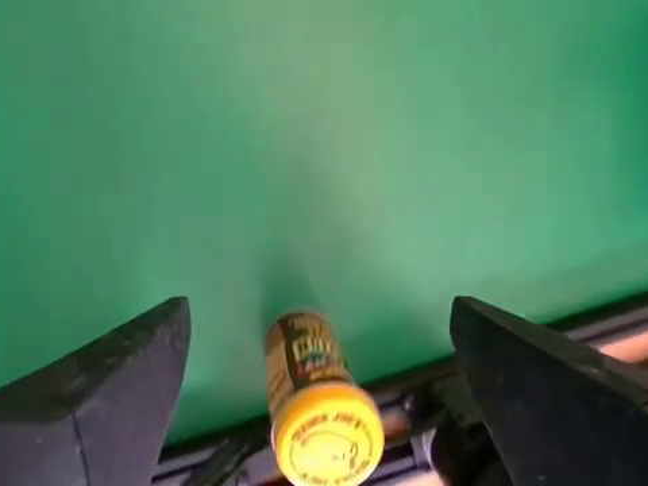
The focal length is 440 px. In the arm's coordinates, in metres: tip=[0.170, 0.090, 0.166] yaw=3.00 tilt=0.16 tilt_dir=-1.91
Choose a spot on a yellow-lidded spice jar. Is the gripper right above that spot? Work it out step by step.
Yellow-lidded spice jar: at (328, 427)
Spot straight below the gripper: (293, 215)
Offset right in the picture ≈ 0.011 m
Offset up in the picture ≈ -0.078 m
Picture right, in the arm's axes = (cos(yaw), sin(yaw)) = (cos(3.00), sin(3.00)) = (-0.990, 0.141)
Picture up, in the arm's axes = (-sin(yaw), cos(yaw)) = (-0.141, -0.990)
Move = offset right * picture right + offset up * picture up = 0.011 * (-0.990, 0.141) + (-0.078) * (-0.141, -0.990) = (0.000, 0.079) m
Goal = tip + move = (0.170, 0.090) + (0.000, 0.079) = (0.170, 0.169) m
Distance to move = sqrt(0.000^2 + 0.079^2) = 0.079 m
Lined up (within 0.02 m)? 0.079 >= 0.02, so no
